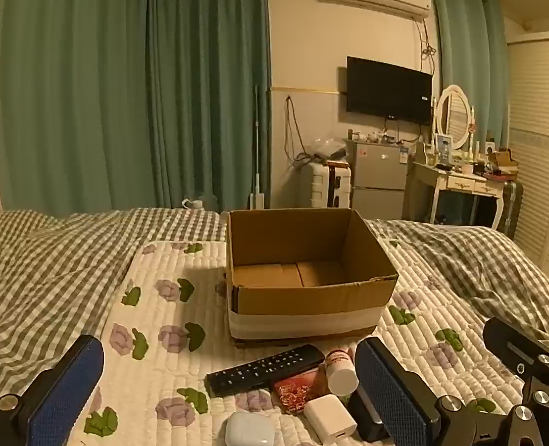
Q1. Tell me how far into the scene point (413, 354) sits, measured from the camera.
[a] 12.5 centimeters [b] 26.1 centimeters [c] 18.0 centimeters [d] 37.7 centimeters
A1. [d] 37.7 centimeters

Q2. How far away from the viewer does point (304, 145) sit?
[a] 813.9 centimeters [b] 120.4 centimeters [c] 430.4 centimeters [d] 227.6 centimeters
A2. [d] 227.6 centimeters

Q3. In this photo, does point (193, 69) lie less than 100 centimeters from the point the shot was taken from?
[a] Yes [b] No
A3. [b] No

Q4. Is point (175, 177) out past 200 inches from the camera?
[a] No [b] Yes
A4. [a] No

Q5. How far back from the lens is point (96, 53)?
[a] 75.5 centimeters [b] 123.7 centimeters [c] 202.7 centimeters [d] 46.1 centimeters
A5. [b] 123.7 centimeters

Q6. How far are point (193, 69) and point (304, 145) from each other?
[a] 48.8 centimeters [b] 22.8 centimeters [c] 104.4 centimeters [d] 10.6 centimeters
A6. [c] 104.4 centimeters

